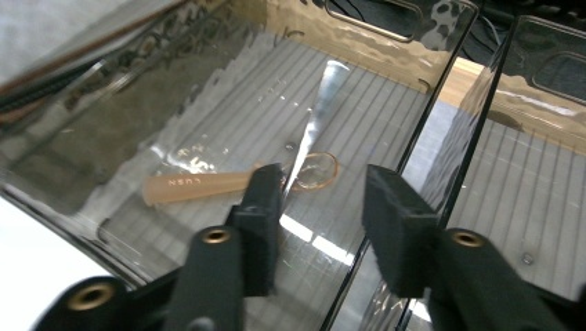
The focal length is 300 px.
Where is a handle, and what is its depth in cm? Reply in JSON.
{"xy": [184, 186], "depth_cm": 19.8}
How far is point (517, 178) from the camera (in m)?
0.222
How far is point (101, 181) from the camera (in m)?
0.209
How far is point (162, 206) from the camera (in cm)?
20.4
